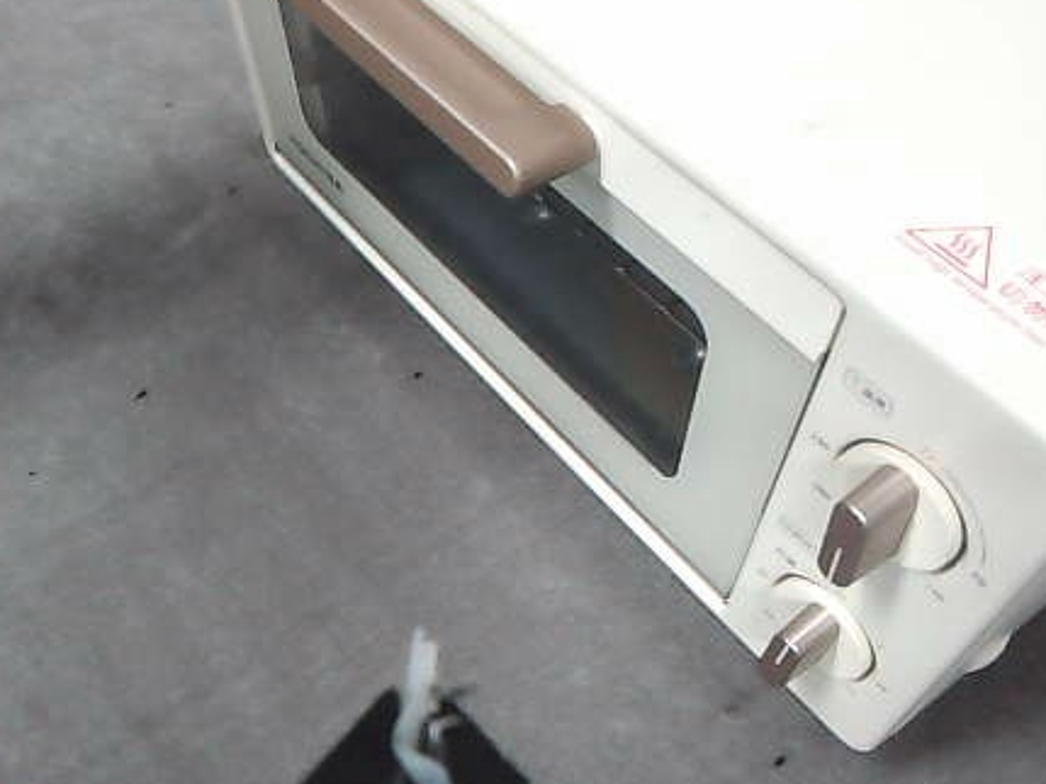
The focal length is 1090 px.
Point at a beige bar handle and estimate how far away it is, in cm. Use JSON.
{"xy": [514, 137], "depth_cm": 27.0}
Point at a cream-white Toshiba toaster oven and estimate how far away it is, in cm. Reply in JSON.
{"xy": [791, 217], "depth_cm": 24.2}
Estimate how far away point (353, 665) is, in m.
0.418
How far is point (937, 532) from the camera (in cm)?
25.6
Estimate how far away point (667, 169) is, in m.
0.259
